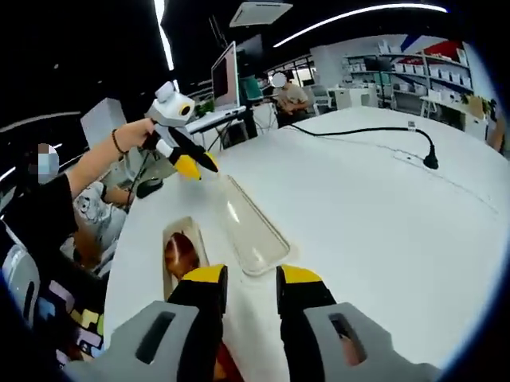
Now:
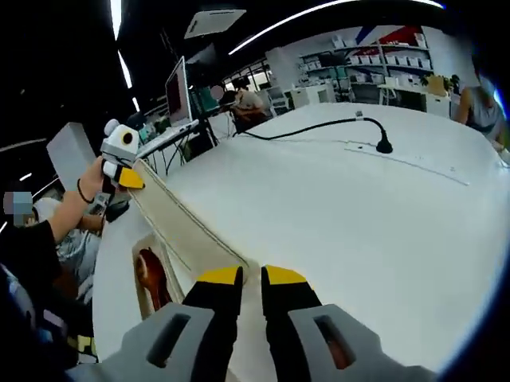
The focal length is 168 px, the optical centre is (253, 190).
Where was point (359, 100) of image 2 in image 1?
[400, 109]
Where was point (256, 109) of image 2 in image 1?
[300, 104]
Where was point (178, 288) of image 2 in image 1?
hidden
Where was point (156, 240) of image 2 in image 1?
[193, 225]
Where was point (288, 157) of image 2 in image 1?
[338, 157]
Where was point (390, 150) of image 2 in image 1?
[436, 167]
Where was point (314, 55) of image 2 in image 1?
[359, 57]
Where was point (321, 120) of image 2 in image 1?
[372, 124]
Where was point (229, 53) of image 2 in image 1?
[274, 46]
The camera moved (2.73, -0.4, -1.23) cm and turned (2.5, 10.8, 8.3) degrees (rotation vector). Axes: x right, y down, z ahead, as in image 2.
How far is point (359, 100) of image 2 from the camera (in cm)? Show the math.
Match in image 1: (400, 109)
Lens distortion: too large to triangulate
Depth ~ 325.2 cm
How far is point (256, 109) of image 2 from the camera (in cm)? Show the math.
Match in image 1: (300, 104)
Lens distortion: too large to triangulate
Depth ~ 217.2 cm
